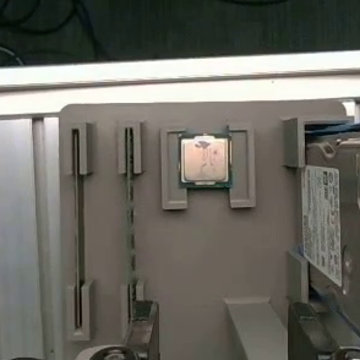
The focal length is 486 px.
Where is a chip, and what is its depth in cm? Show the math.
Position in the image: (204, 159)
Edge pixels: (205, 134), (205, 187)
Size in pixels = 187 − 134 = 53 px
Actual size ≈ 3.7 cm
Depth = focal length × actual size / size in pixels = 486 × 3.7 / 53 = 33.9 cm
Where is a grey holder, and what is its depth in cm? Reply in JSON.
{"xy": [168, 274], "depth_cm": 34.3}
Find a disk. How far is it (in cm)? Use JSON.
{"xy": [348, 237], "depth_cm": 24.1}
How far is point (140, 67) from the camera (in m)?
0.355
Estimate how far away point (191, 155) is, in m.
0.335
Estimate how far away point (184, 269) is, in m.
0.343
